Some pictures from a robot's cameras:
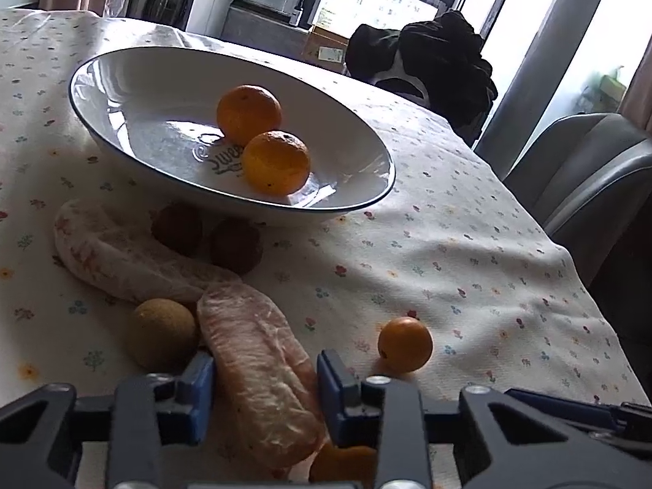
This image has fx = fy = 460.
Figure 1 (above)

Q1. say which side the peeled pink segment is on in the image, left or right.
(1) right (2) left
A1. 2

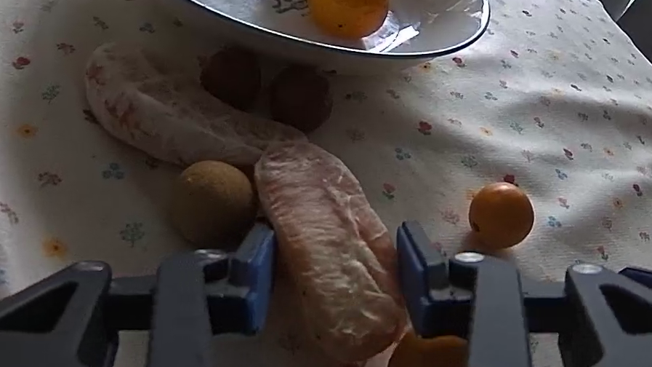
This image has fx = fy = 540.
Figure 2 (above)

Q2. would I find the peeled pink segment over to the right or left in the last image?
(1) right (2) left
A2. 2

